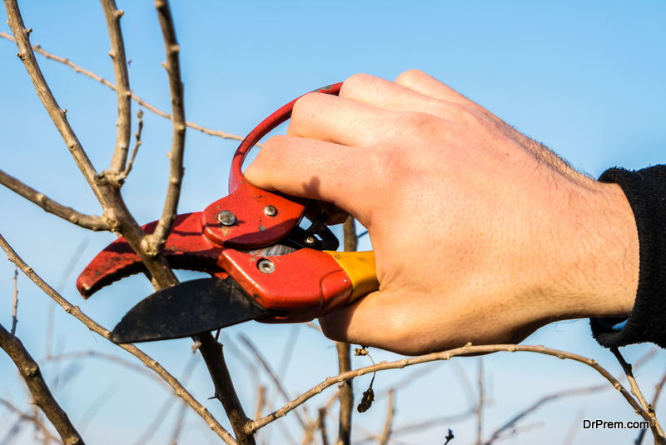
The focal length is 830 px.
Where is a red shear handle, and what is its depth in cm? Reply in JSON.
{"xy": [255, 202], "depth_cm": 35.3}
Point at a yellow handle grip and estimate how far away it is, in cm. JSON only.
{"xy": [358, 272], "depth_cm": 33.8}
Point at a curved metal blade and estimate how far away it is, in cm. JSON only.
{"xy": [189, 312], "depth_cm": 29.8}
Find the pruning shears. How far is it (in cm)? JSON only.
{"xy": [239, 261], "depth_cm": 32.3}
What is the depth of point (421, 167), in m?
0.33
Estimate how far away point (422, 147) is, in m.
0.34
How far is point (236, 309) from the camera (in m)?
0.31
